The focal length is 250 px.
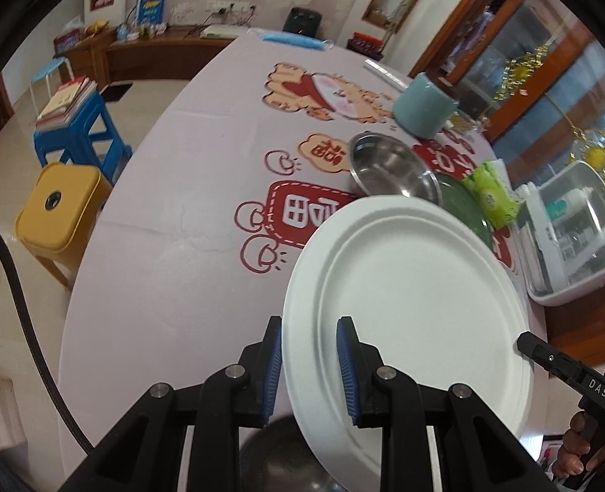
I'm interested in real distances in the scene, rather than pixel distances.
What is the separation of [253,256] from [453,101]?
0.462m

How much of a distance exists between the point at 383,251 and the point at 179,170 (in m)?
0.247

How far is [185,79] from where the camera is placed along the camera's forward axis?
4.690ft

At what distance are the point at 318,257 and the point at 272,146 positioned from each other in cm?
24.1

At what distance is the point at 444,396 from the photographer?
0.065 meters

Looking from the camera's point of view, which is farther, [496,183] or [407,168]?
[496,183]

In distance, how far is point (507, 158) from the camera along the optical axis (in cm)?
61.4

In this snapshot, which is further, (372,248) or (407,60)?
(407,60)

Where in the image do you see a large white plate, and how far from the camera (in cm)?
[412,311], 15.2 cm

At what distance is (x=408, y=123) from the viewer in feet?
1.431

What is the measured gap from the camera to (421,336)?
0.472 feet

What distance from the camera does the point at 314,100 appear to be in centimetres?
40.5

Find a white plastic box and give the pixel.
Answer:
[579, 230]

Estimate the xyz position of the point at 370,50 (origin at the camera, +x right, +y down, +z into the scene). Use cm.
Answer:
(42.3, -126.1, 121.0)

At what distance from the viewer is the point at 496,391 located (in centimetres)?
13.4

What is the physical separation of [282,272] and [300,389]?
16.2 centimetres

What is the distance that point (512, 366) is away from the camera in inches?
5.63

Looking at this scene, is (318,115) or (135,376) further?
(318,115)

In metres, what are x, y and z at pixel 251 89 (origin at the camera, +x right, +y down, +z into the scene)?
(-0.090, -0.276, 0.375)
